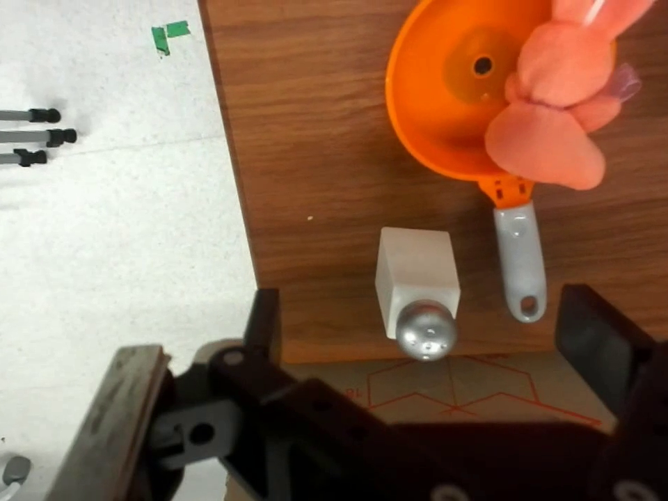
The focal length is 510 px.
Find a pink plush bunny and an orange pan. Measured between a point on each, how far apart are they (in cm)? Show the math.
Pink plush bunny: pixel (559, 69), depth: about 19.3 cm
Orange pan: pixel (423, 110), depth: about 23.3 cm
Difference in the image plane: about 4.4 cm
Depth difference = 23.3 - 19.3 = 4.0 cm
Straight-line distance = sqrt(difference in the image plane^2 + depth difference^2) = sqrt(4.4^2 + 4.0^2) = 5.9 cm
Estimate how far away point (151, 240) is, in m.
1.118
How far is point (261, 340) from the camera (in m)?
0.125
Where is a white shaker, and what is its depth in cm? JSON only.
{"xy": [419, 261], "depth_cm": 24.1}
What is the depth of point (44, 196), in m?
1.090
